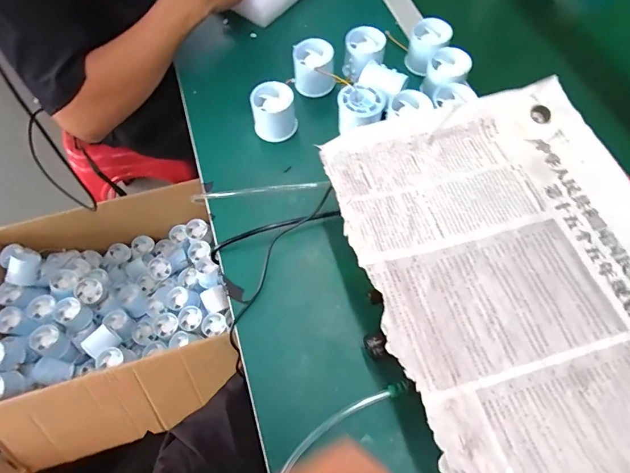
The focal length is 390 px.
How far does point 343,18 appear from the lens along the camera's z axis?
2.121 ft

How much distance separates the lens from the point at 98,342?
29.31 inches

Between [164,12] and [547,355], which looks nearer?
[547,355]

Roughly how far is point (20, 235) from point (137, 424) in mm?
479

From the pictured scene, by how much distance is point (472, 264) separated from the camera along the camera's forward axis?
34.1 cm

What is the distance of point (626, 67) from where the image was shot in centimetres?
75.1

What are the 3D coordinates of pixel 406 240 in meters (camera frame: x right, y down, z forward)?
(0.082, 0.003, 0.348)

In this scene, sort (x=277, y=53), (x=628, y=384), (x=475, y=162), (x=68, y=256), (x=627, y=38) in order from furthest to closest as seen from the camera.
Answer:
(x=68, y=256), (x=627, y=38), (x=277, y=53), (x=475, y=162), (x=628, y=384)

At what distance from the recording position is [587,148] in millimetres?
387

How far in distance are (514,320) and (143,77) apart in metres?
0.517

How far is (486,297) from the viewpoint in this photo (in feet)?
1.072

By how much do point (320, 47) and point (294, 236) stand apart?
266 millimetres

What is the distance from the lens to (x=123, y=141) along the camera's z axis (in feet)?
2.498

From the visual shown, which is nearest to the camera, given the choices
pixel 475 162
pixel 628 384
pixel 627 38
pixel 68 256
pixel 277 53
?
pixel 628 384

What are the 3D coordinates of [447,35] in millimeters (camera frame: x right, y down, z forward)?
(183, -278, 539)

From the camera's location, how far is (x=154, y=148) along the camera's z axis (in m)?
0.810

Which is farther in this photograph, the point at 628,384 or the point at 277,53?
the point at 277,53

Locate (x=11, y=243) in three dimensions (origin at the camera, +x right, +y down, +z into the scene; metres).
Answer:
(-0.651, 0.015, 0.837)

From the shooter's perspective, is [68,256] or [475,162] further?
[68,256]

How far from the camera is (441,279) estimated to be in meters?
0.334

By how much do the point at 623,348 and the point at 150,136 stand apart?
2.596 feet

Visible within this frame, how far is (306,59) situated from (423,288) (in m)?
0.358

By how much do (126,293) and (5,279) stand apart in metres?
0.228
